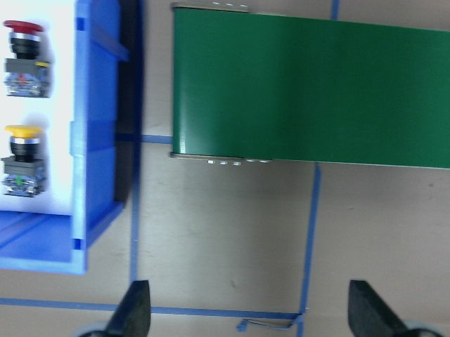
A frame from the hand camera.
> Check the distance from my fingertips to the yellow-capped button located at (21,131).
34 cm
